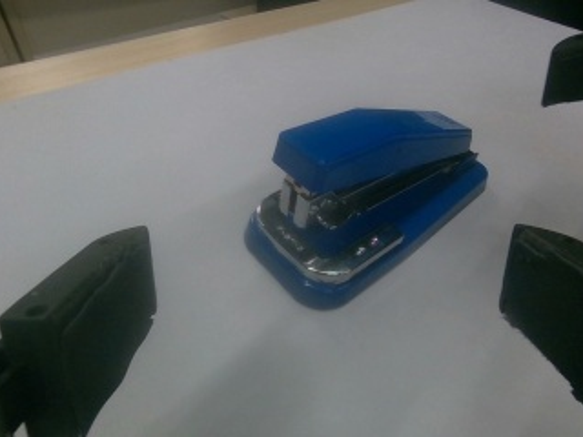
Does the photo show a stapler?
yes
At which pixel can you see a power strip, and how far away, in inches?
not visible
